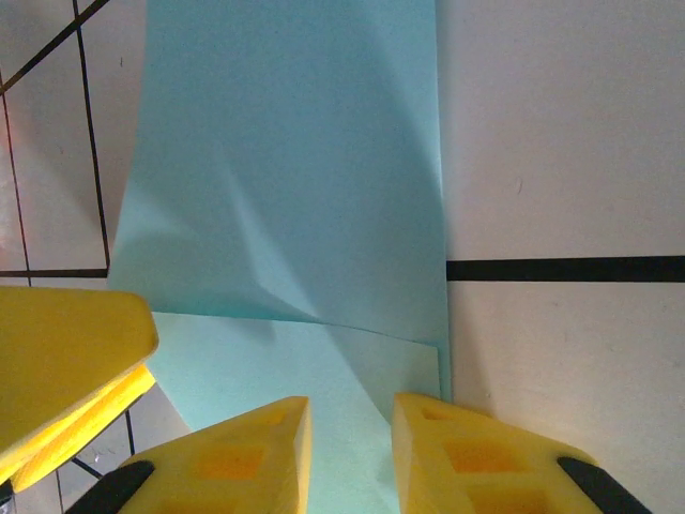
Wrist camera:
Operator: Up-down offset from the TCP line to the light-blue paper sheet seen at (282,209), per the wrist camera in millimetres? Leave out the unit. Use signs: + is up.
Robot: +36
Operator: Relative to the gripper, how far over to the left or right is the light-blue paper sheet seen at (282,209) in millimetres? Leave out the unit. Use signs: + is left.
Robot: +17
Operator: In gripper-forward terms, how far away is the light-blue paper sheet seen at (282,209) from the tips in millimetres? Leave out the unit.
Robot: 34
